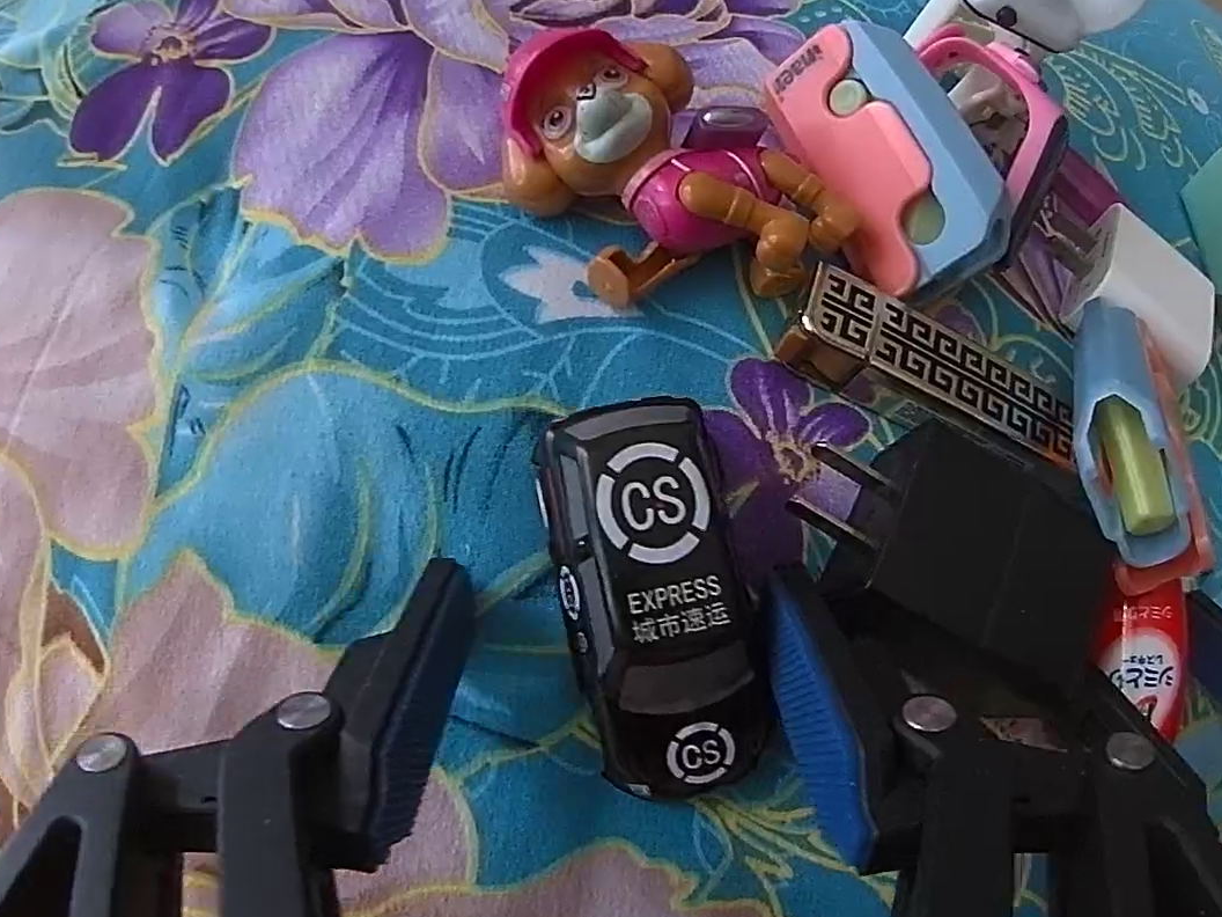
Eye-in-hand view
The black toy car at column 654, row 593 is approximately 3 centimetres in width.
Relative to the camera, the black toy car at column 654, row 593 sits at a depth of 11 centimetres.
